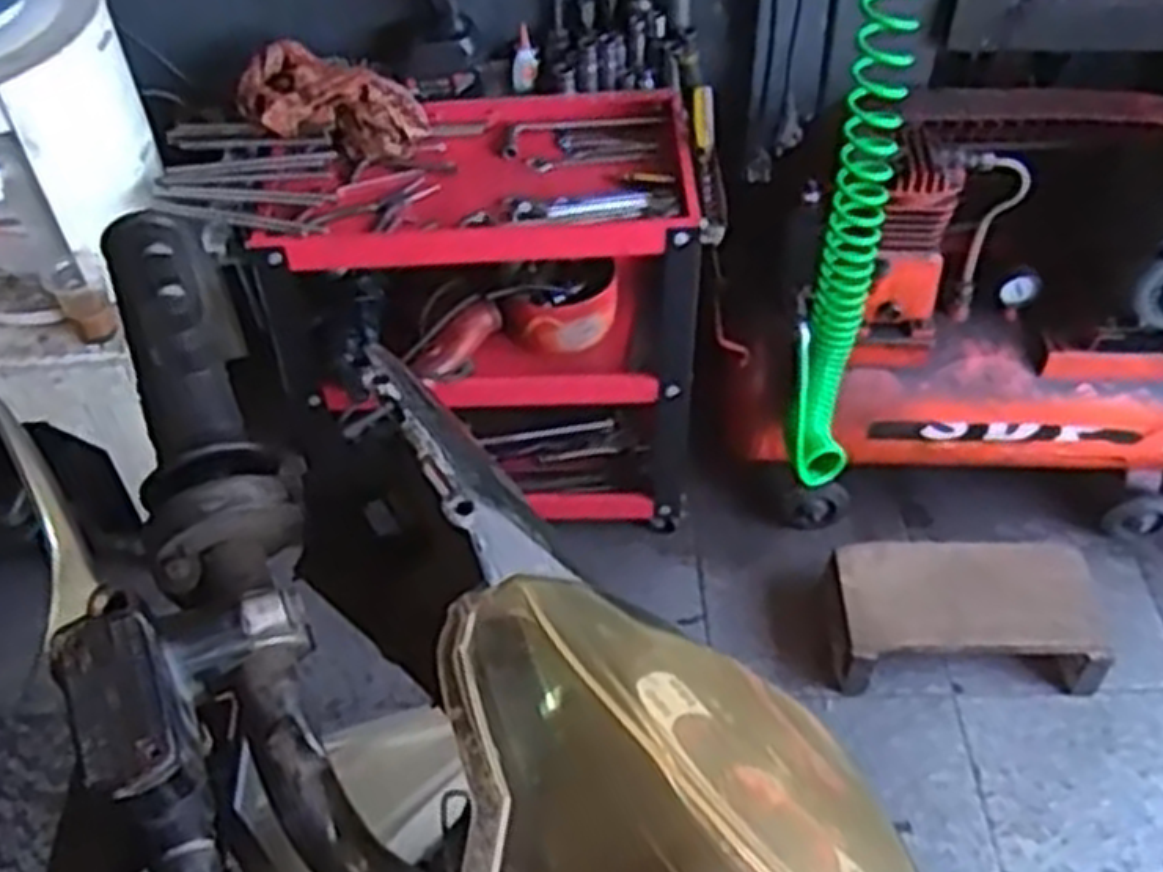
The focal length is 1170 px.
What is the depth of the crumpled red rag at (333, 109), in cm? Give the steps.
Edge pixels: (242, 72), (427, 141)
Real size ~ 22.8 cm
Apparent size = sqrt((427 - 242)**2 + (141 - 72)**2) = 197 px
Distance = focal length * real size / apparent size = 1170 * 22.8 / 197 = 135.4 cm
